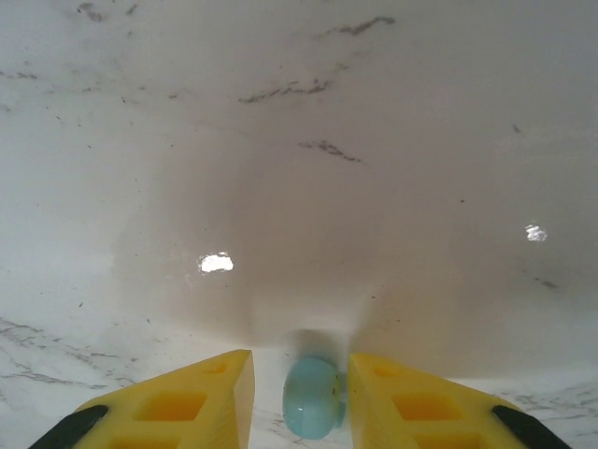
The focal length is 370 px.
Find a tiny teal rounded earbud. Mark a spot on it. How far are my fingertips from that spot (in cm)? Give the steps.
Where the fingertips would meet: at (300, 367), depth ≈ 9.3 cm
Tiny teal rounded earbud: at (312, 404), depth ≈ 8.9 cm
Forward = object depth - fingertip depth = 8.9 - 9.3 = -0.4 cm
Right of the fingertips ≈ 0.3 cm
Down from the fingertips ≈ 0.7 cm
Distance = √(forward² + right² + down²) = √((-0.4)² + 0.3² + 0.7²) = 0.9 cm
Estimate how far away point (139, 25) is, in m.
0.07
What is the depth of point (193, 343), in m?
0.10
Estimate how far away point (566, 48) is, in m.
0.06
